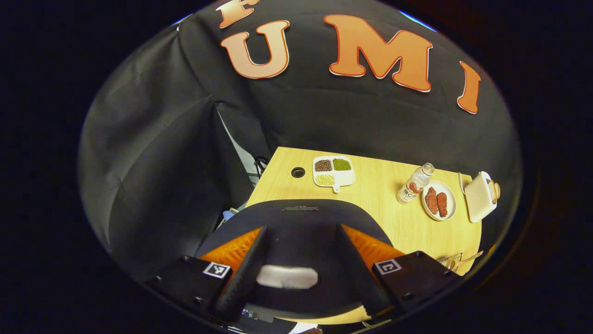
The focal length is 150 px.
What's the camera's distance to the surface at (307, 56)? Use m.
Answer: 0.369 meters or so.
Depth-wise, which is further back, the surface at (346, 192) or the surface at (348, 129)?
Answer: I think the surface at (348, 129).
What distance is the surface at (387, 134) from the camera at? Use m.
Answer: Depth: 0.522 meters.
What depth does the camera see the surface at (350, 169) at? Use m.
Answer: The depth is 0.539 meters.
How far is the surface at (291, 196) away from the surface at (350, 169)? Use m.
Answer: Around 0.249 meters.
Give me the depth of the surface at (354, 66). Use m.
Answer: Estimated at 0.349 meters.
